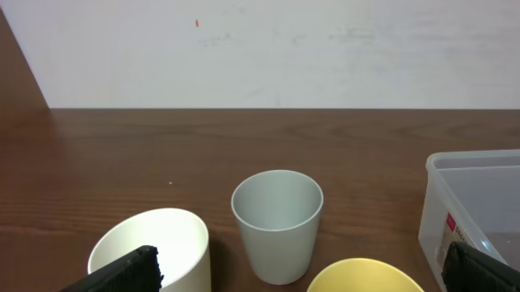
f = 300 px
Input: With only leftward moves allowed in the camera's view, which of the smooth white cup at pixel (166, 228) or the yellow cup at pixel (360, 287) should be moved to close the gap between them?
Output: The yellow cup.
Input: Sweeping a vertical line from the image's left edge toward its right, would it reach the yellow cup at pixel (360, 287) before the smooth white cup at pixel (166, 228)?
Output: No.
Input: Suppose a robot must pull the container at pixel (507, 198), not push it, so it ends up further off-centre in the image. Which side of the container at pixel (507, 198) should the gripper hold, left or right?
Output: Right.
